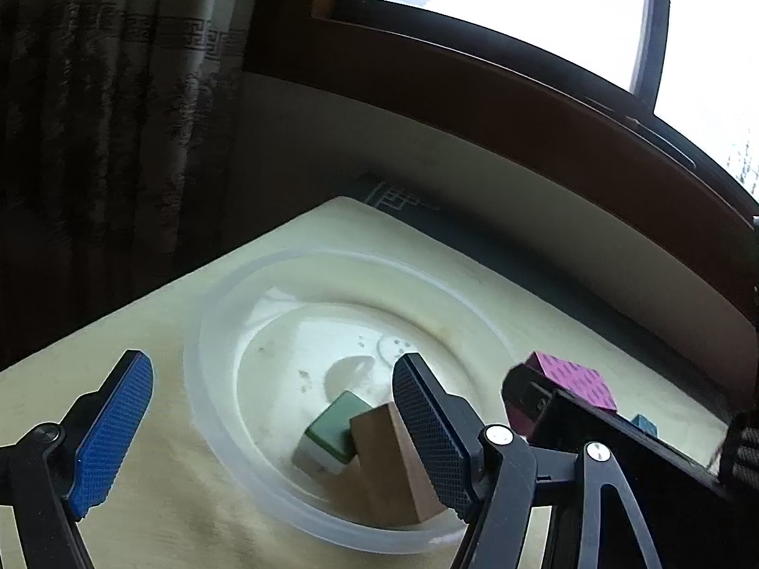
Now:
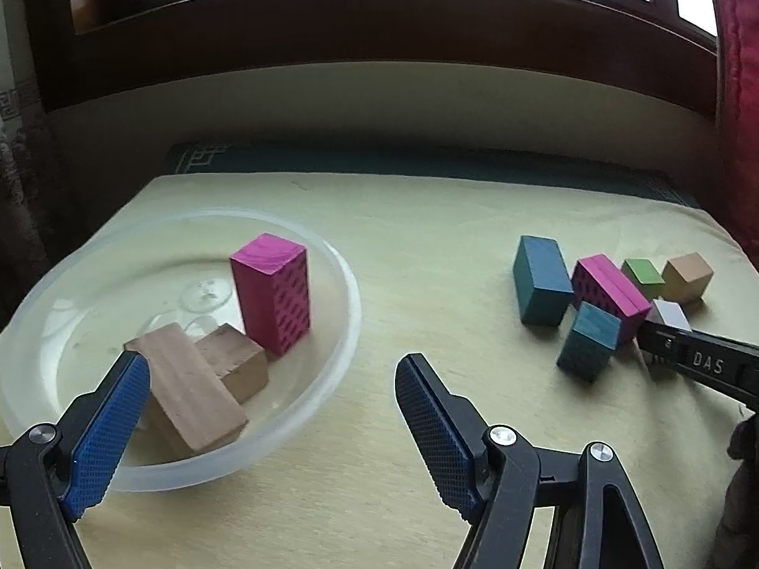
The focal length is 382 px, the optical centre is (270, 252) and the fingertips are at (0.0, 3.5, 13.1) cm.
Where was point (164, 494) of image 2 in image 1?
[340, 549]
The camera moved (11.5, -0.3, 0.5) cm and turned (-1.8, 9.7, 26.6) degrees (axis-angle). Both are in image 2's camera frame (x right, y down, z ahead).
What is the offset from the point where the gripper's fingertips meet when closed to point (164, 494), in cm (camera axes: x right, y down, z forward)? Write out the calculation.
In image 1: (340, 549)
Lens distortion: too large to triangulate
Depth ≈ 14.6 cm
Right of the camera ≈ -4.9 cm
Down from the camera ≈ 11.2 cm
From the fingertips = (right, down, depth) - fingertips = (-4.9, 11.2, 14.6) - (0.0, 3.5, 13.1) = (-4.9, 7.7, 1.5) cm
Between the fingers? no
